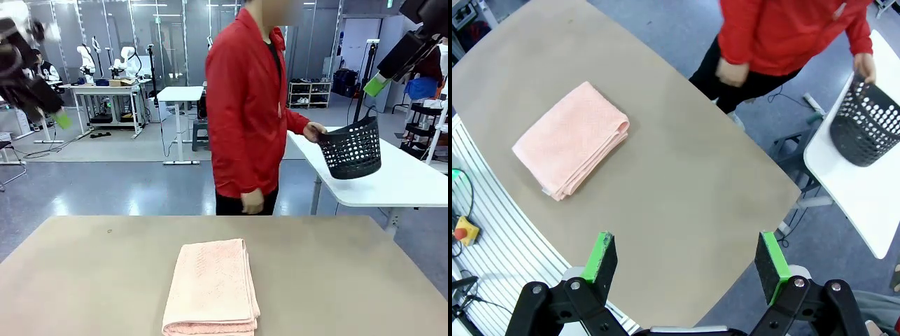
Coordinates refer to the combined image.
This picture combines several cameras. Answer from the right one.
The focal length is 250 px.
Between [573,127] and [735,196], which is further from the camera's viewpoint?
[735,196]

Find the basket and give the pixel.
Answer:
(866, 129)

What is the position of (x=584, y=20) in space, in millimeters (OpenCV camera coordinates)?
(-315, -520, 723)

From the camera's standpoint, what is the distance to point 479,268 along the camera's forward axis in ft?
2.16

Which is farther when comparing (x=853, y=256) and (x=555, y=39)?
(x=853, y=256)

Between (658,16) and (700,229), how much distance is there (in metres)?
1.83

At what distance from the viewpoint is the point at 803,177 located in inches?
66.07

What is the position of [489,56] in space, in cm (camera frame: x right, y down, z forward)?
(-66.0, -40.8, 64.8)

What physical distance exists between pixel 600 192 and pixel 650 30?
62.88 inches

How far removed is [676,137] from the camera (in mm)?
694

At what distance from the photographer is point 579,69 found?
27.08 inches

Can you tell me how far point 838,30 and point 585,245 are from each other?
901 mm

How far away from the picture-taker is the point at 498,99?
2.074 ft

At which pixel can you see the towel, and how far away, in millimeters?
(572, 147), 593 millimeters

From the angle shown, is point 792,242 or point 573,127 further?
point 792,242

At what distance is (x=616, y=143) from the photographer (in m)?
0.64

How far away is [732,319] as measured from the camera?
1.52m

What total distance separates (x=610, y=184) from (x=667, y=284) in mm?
302

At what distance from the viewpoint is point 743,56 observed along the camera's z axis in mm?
641
